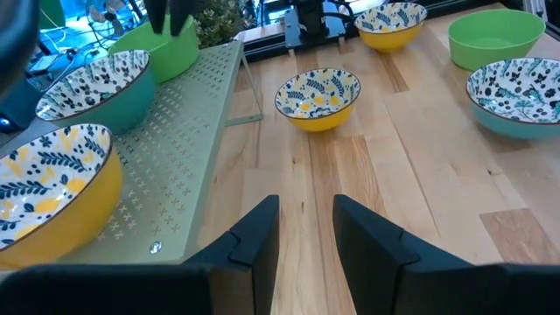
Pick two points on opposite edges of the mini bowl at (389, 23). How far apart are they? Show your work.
Real span ≈ 11.6 cm
Opposite edges: (360, 36), (426, 14)
Apparent span = √((426 − 360)² + (36 − 14)²) = 70 px
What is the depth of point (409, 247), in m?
0.066
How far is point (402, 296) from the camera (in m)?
0.058
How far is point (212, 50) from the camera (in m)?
0.394
